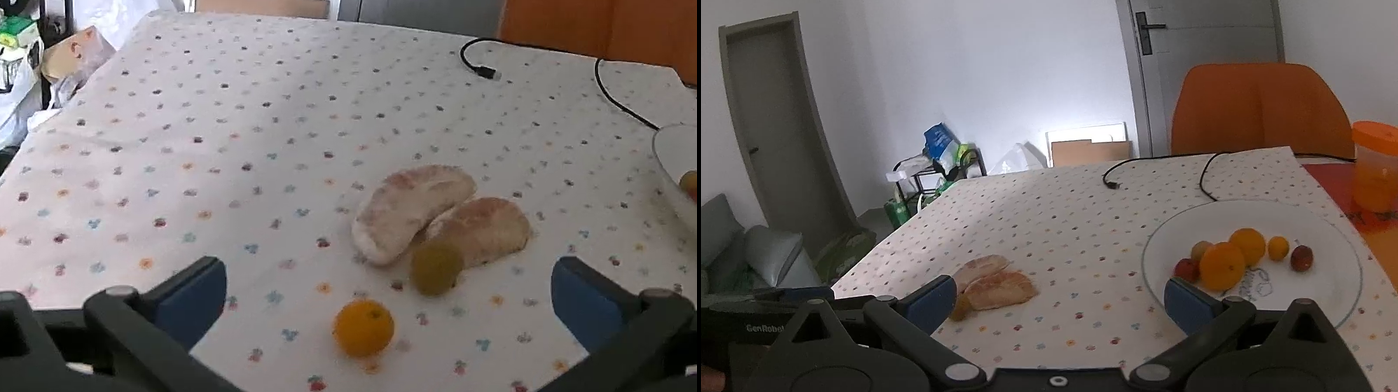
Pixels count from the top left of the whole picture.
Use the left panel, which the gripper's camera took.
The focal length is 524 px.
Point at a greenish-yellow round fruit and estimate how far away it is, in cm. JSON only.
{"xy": [436, 267], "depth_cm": 25.1}
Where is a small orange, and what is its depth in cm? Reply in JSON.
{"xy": [364, 327], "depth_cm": 20.7}
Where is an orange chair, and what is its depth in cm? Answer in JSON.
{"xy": [608, 7], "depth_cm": 85.6}
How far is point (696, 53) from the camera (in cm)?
83.8
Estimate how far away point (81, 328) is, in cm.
8.2
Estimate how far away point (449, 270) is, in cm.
25.2
